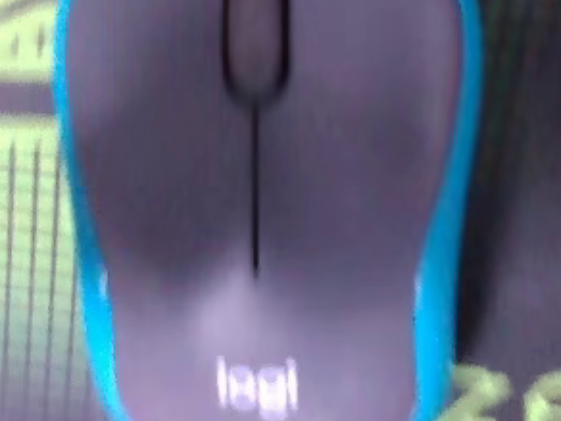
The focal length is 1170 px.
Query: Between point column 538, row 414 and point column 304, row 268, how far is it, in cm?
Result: 6.8
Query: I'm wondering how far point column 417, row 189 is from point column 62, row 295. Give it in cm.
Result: 7.2
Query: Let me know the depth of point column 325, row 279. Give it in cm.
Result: 15.3
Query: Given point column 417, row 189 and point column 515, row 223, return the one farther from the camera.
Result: point column 515, row 223
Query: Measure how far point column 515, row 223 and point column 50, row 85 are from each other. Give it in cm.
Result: 7.6
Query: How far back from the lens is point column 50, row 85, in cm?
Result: 18.0
